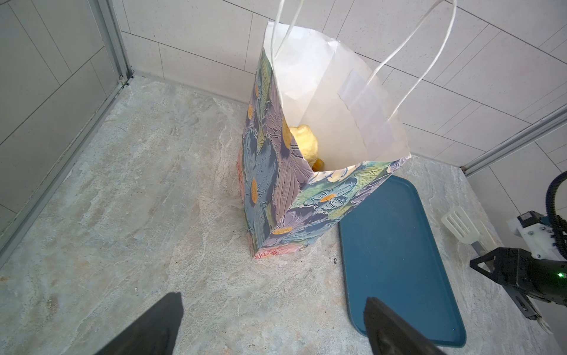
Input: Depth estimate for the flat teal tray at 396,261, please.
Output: 45.7cm
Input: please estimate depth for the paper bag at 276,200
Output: 21.8cm
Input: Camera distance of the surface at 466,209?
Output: 64.9cm
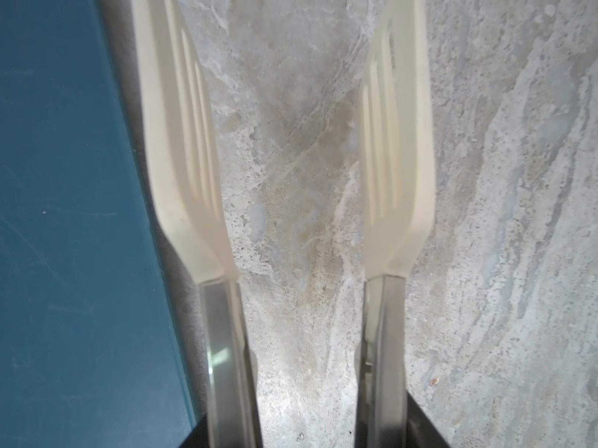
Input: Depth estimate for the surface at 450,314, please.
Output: 14.0cm
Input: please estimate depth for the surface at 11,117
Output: 13.4cm
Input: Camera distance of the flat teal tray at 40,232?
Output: 13.4cm
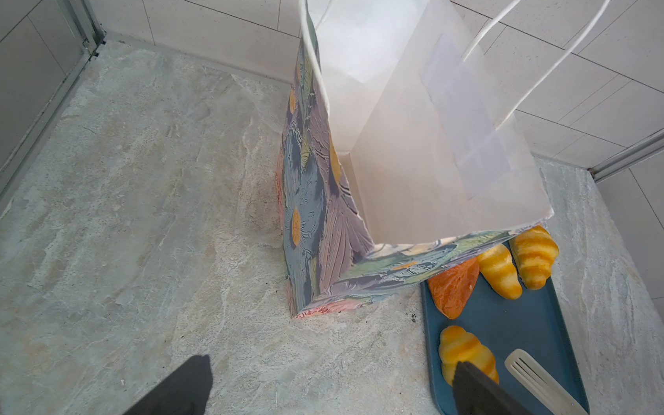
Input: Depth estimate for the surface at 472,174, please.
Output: 19.9cm
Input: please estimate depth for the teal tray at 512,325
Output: 42.3cm
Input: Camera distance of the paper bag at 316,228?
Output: 18.6cm
